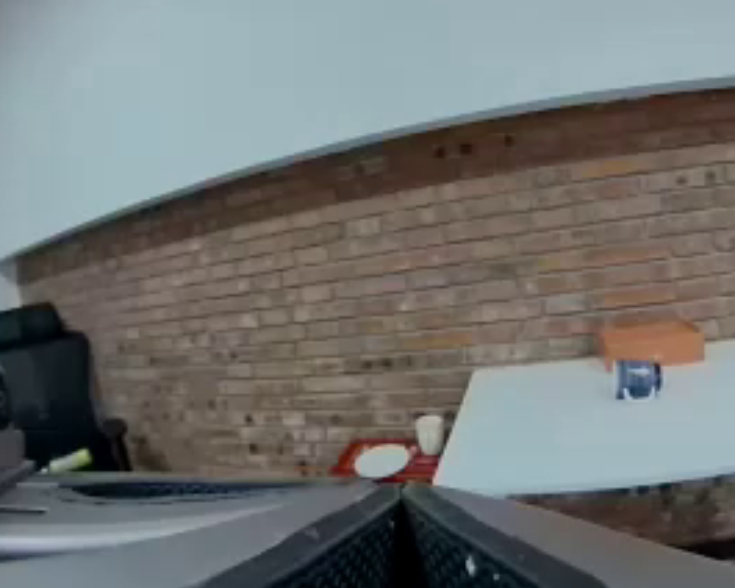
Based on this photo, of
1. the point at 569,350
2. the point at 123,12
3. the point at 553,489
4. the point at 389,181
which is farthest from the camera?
the point at 123,12

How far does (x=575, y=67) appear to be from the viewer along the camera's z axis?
33.07 inches

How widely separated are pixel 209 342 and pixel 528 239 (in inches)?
44.63

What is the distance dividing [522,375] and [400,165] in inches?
26.36

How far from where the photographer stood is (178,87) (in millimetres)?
1227

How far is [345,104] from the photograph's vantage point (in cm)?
104.7

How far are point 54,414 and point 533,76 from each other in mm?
2234

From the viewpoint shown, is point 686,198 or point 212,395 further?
point 212,395

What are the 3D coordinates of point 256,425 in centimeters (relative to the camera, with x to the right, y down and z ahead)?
(-39.8, 47.1, 145.0)

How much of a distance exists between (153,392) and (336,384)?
0.856m

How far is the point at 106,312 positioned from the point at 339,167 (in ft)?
4.061

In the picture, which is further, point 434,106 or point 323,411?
point 323,411

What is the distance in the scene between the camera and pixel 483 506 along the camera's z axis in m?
0.097

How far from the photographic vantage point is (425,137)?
3.700 feet

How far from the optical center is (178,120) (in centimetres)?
124.3

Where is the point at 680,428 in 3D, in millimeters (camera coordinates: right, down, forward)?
(523, 231, 582)

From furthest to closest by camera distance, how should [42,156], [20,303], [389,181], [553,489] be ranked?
[20,303] > [42,156] > [389,181] > [553,489]

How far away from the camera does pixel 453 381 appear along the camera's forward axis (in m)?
1.178

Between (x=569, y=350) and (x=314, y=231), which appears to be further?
(x=314, y=231)

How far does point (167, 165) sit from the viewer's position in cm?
128.4

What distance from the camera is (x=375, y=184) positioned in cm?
119.6

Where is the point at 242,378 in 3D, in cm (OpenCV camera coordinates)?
(-44.1, 29.9, 144.5)

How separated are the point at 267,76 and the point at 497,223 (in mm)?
775
